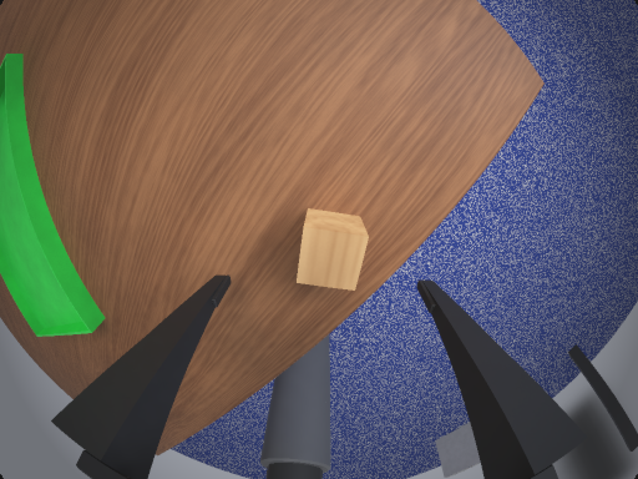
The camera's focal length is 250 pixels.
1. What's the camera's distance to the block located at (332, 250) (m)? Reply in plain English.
Roughly 0.086 m from the viewpoint.
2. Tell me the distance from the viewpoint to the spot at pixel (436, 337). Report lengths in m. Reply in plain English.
1.109 m.
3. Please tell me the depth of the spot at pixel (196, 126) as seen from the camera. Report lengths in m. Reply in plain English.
I'd estimate 0.090 m.
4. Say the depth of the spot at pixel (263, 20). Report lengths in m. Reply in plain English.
Maybe 0.071 m.
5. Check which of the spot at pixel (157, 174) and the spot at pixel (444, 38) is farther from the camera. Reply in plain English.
It's the spot at pixel (157, 174).
